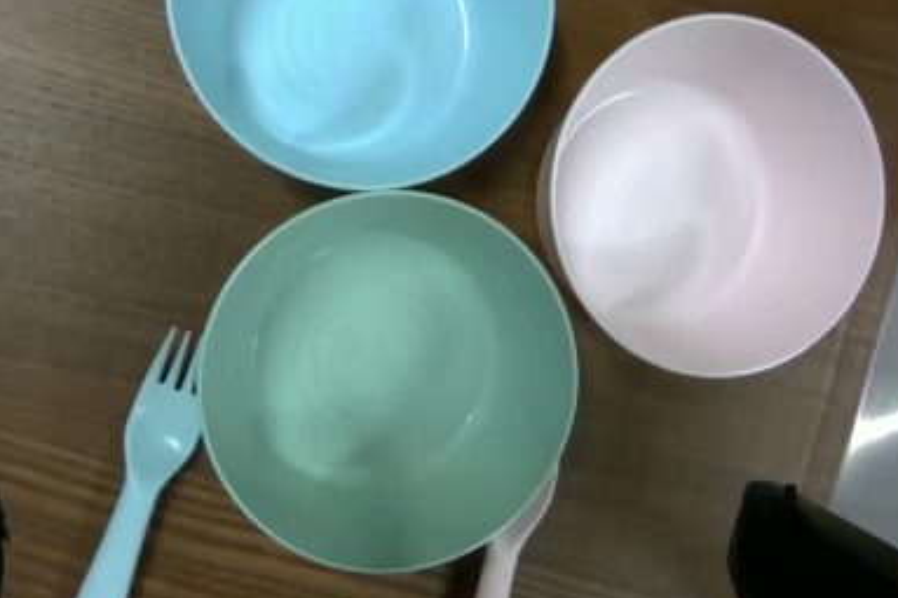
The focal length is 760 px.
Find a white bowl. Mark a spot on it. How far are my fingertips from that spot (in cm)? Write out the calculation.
Where the fingertips would meet: pixel (364, 517), depth ≈ 9.5 cm
White bowl: pixel (711, 191), depth ≈ 29.5 cm
Forward = object depth − fingertip depth = 29.5 − 9.5 = 20.0 cm
Right of the fingertips ≈ 13.3 cm
Down from the fingertips ≈ -5.6 cm
Distance = √(forward² + right² + down²) = √(20.0² + 13.3² + (-5.6)²) = 24.7 cm
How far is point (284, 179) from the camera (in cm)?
27.5
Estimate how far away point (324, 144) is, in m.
0.275
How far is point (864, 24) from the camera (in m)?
0.305
